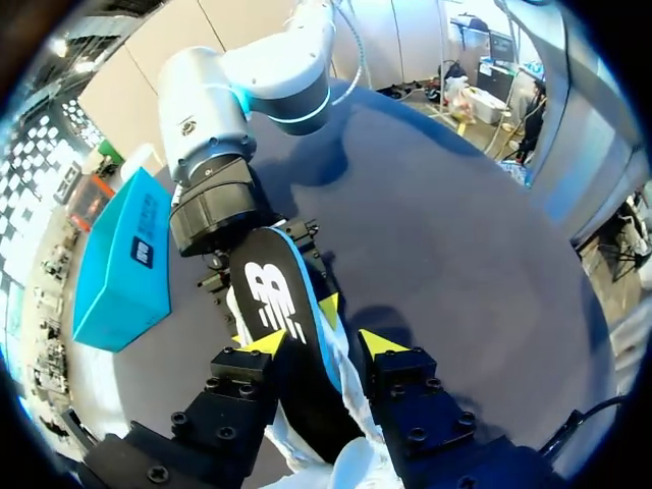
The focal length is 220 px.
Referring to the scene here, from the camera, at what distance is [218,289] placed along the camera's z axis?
195 millimetres

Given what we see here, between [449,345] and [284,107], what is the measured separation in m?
0.327

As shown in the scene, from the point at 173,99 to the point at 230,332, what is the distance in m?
0.249

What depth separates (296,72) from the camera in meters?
0.160

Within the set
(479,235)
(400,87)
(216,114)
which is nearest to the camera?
(216,114)

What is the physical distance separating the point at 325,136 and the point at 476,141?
1.642 meters

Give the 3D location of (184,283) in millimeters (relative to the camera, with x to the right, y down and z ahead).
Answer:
(-249, 61, 324)

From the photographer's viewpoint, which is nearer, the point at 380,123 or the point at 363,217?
the point at 363,217

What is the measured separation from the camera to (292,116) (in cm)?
23.4

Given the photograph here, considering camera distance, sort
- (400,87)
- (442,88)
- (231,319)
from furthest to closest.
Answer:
1. (400,87)
2. (442,88)
3. (231,319)

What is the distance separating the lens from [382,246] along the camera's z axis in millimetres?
265

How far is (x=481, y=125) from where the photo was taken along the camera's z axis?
4.414 ft

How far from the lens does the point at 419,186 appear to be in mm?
292

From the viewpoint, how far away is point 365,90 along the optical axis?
489 mm

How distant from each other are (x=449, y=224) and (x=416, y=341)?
6.22 inches

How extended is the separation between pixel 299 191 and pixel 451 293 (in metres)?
0.275

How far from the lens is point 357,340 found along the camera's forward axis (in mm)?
219

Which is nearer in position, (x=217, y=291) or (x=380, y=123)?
(x=217, y=291)

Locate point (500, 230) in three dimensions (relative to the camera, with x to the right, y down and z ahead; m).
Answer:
(0.247, -0.026, 0.226)

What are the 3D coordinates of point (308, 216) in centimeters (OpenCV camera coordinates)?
(-2.4, -4.9, 31.7)

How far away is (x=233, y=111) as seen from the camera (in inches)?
6.49
